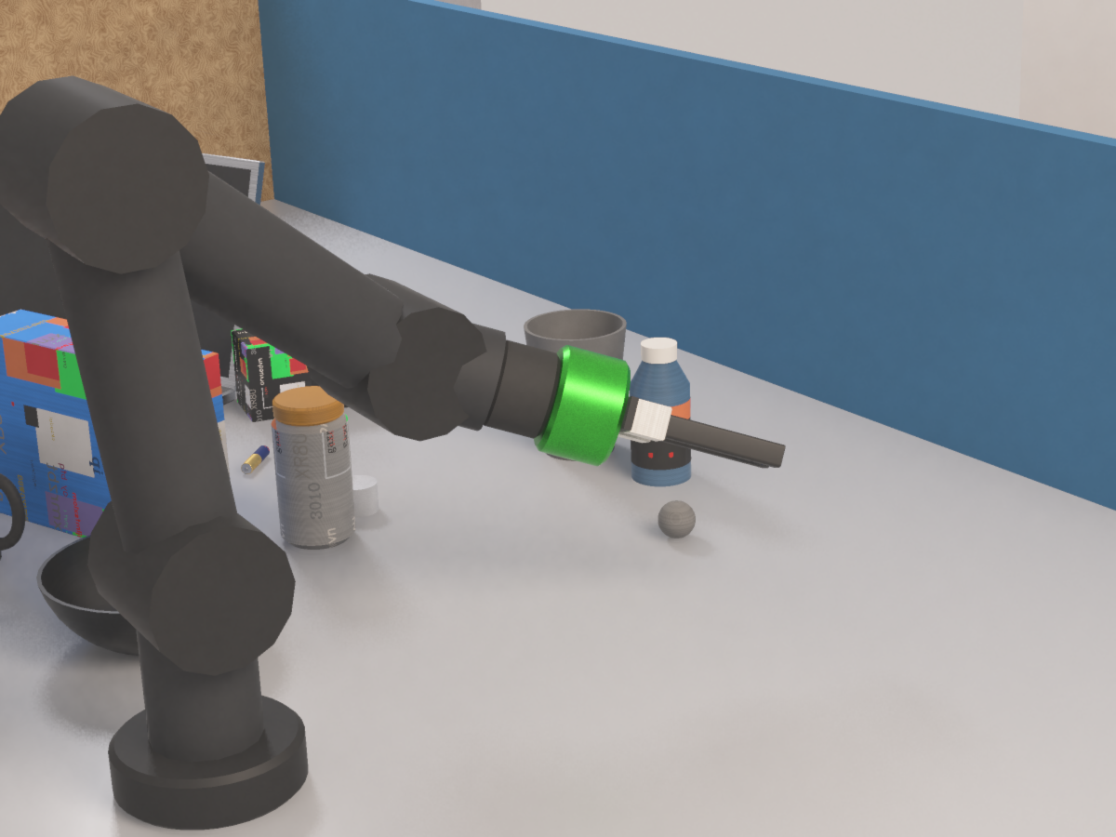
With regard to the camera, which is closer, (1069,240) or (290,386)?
(1069,240)

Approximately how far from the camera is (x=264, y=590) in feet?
4.217

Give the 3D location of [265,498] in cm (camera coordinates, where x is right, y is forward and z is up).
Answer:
(-24.5, 181.0, -6.7)

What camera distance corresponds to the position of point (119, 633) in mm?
1488

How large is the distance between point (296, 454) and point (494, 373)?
0.263 m

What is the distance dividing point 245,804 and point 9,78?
1437 mm

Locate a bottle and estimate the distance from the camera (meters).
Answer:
(668, 391), 1.775 meters

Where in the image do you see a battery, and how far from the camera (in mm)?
[255, 459], 1870 mm

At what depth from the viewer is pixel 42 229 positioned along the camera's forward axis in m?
1.178

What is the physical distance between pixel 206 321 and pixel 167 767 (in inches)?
31.86

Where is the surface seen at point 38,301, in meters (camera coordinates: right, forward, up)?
(-0.524, 2.177, 0.118)

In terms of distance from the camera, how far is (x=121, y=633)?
1488 millimetres

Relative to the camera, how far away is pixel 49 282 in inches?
85.36

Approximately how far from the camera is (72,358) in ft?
5.514

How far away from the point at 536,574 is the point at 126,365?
0.505m

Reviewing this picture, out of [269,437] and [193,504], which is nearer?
[193,504]

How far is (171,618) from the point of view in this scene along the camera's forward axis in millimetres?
1257

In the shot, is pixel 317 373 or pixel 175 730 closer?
pixel 175 730

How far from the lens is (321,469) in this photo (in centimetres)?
167.6
